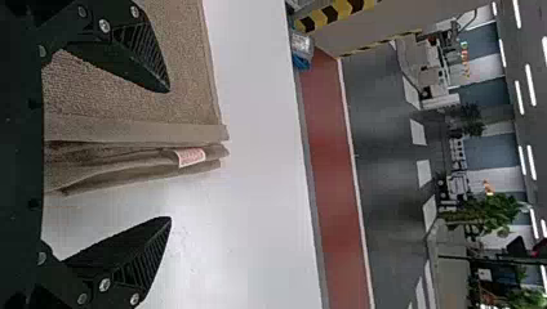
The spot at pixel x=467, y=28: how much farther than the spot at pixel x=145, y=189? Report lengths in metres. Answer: 10.49 m
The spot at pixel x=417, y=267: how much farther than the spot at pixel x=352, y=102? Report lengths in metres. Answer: 1.34 m
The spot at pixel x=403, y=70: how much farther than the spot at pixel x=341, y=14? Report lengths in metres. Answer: 4.04 m
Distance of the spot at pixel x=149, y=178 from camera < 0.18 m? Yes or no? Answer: No
